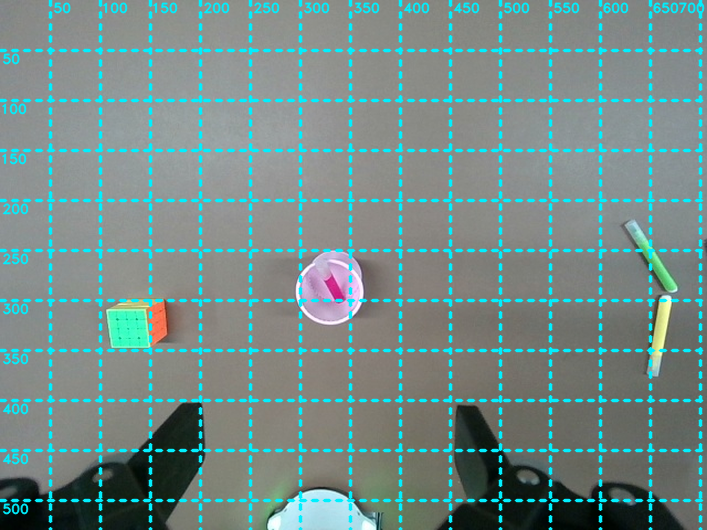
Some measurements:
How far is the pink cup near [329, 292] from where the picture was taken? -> The depth is 647 mm.
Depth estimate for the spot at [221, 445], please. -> Looks like 725 mm.
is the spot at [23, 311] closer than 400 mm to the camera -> nope
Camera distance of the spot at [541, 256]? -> The spot at [541, 256] sits about 653 mm away.
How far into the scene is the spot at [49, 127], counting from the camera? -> The depth is 634 mm.
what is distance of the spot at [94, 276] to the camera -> Approximately 675 mm.
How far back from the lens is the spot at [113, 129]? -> I'd say 633 mm.
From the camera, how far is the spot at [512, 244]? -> Close to 651 mm.
